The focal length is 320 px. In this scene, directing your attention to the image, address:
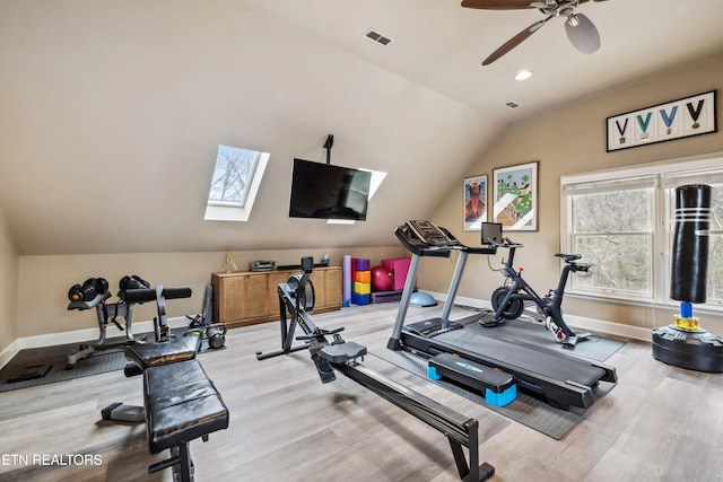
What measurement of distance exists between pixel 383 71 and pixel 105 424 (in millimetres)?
4160

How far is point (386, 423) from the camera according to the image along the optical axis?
2279 millimetres

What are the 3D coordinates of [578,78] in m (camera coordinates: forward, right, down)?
(3.98, 2.70, -2.02)

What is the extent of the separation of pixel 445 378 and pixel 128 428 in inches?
100

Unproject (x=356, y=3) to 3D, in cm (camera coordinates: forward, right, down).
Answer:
(266, -4, -197)

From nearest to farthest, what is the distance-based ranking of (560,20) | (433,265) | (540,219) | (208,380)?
(208,380) → (560,20) → (540,219) → (433,265)

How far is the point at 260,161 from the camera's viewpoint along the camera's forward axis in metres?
4.43

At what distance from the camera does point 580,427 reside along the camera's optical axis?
225 centimetres

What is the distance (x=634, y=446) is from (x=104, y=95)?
16.1 feet

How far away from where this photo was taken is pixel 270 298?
507 centimetres

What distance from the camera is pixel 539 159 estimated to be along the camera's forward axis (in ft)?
16.8

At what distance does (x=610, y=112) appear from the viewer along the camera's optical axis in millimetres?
4348

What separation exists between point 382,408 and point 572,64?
4160 millimetres

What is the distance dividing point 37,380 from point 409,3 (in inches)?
187

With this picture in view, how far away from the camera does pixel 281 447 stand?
2.02 metres

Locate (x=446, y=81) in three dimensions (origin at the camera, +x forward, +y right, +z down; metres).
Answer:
(4.03, 1.07, -2.00)

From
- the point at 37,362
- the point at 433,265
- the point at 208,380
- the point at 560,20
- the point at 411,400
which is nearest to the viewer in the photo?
the point at 208,380

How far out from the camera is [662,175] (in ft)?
13.0

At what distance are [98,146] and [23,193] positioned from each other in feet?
3.33

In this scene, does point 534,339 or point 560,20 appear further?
point 534,339

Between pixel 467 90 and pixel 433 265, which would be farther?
pixel 433 265

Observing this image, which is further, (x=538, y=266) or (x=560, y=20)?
(x=538, y=266)

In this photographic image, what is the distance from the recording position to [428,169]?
225 inches
